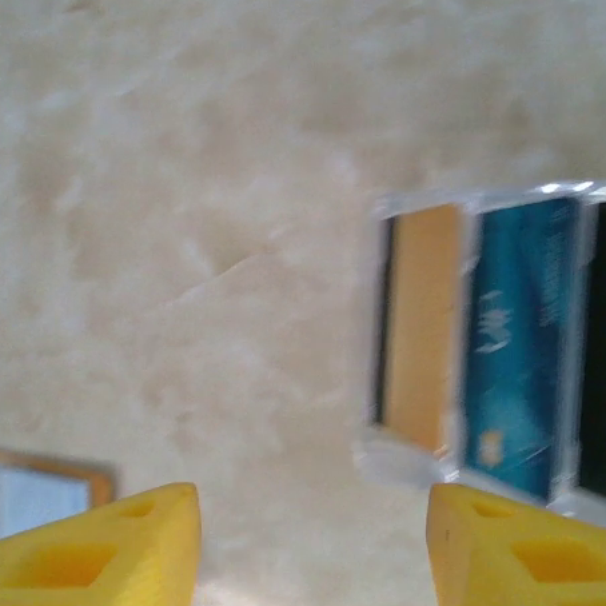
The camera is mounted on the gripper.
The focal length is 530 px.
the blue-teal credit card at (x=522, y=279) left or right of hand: right
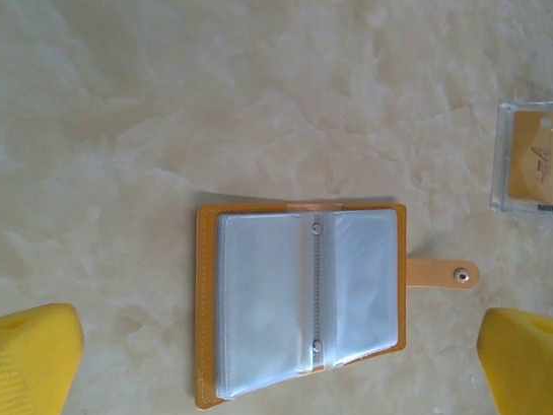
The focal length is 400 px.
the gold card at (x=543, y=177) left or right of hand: right
